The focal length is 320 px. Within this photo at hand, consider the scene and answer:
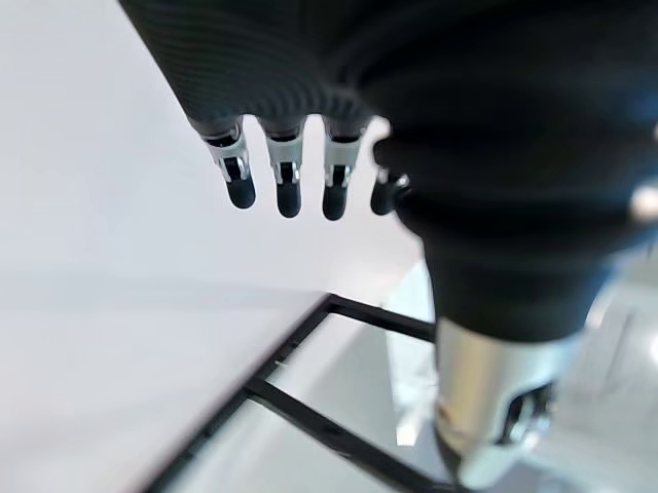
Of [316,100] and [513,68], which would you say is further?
[316,100]

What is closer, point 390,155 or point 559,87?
point 559,87

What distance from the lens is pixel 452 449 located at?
82 millimetres

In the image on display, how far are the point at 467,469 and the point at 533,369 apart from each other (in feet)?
0.132

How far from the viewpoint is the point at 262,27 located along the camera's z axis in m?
0.051

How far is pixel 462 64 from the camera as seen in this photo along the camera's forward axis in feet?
0.144

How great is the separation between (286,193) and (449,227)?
14.2cm

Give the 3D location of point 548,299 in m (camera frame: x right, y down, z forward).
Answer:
(0.036, 0.006, 0.054)

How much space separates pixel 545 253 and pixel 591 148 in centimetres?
1.6

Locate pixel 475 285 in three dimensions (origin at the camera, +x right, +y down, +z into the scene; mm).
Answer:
(26, 4, 61)

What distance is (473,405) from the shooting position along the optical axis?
0.071 metres

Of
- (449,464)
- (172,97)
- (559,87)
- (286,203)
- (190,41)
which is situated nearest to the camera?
(559,87)

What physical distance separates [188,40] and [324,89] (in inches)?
1.09

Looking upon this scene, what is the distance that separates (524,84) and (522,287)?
3.2cm

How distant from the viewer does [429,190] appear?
0.060 meters

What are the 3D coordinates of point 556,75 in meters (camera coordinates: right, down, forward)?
(0.027, -0.024, 0.040)

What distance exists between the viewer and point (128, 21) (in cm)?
27.4

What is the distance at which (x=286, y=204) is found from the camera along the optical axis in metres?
0.201

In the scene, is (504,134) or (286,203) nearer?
(504,134)

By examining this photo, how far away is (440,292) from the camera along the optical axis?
2.69 inches

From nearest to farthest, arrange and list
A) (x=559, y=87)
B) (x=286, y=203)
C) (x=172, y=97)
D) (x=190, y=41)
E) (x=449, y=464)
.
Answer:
(x=559, y=87) < (x=190, y=41) < (x=449, y=464) < (x=286, y=203) < (x=172, y=97)

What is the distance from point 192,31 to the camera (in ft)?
0.195

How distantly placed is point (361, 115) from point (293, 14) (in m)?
0.032
